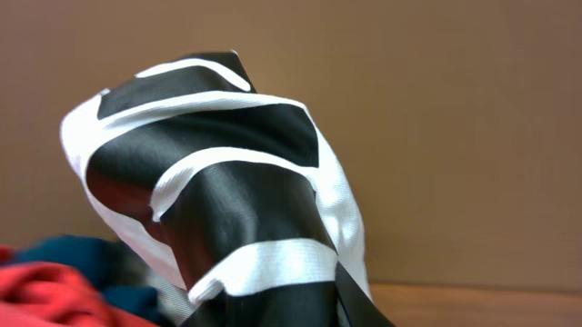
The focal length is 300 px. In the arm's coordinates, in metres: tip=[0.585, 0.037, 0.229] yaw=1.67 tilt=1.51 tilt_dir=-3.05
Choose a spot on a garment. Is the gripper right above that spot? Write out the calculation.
Garment: pixel (205, 163)
Going straight down, the gripper lands at: (288, 268)
Error right in the image ≈ -0.026 m
Error up in the image ≈ 0.008 m
Image right, in the arm's axes = (cos(yaw), sin(yaw)) = (cos(1.67), sin(1.67)) = (-0.099, 0.995)
Image up, in the arm's axes = (-sin(yaw), cos(yaw)) = (-0.995, -0.099)
Move = error right × image right + error up × image up = -0.026 × (-0.099, 0.995) + 0.008 × (-0.995, -0.099) = (-0.005, -0.027) m
Target = tip + move = (0.585, 0.037) + (-0.005, -0.027) = (0.580, 0.010) m
Length of the move = √((-0.005)² + (-0.027)²) = 0.027 m
Lined up (within 0.02 m)? 0.027 ≥ 0.02, so no
